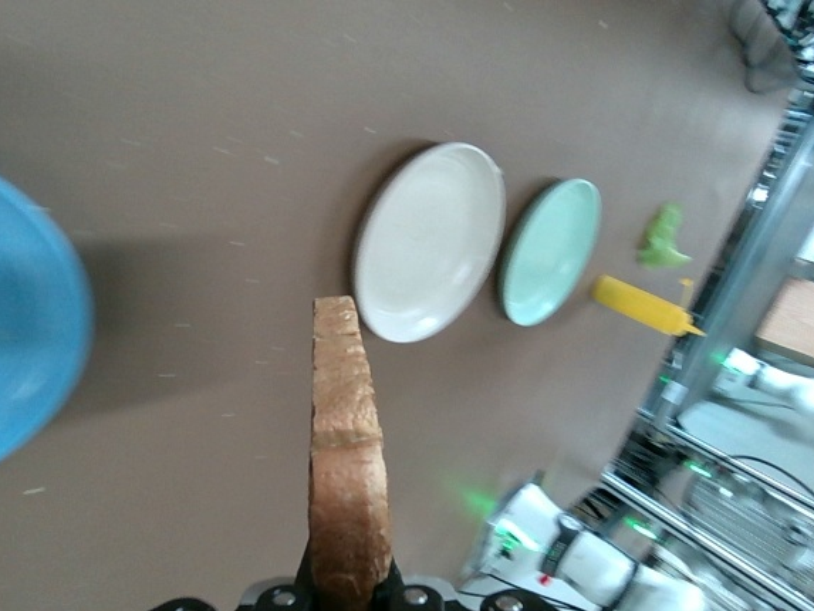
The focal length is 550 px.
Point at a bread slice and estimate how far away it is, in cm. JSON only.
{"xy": [350, 476], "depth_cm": 12.0}
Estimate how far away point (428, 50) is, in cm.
44.5
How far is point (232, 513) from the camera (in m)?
0.54
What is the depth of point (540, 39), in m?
0.53
